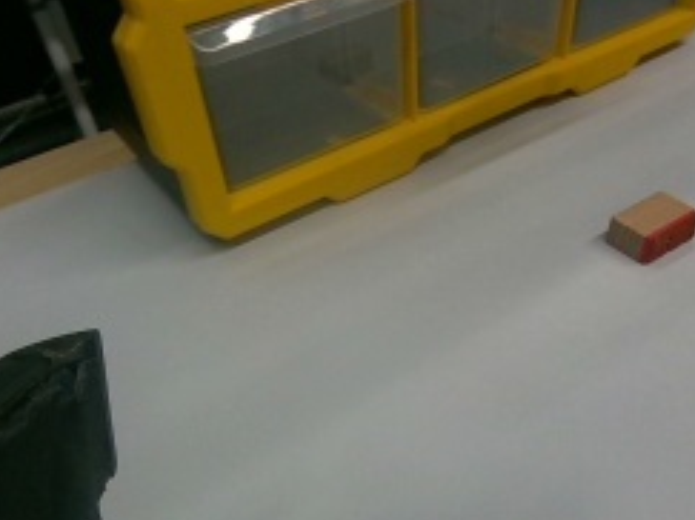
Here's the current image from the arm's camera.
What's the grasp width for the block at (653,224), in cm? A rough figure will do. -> ~4 cm
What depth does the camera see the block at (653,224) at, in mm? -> ~287 mm
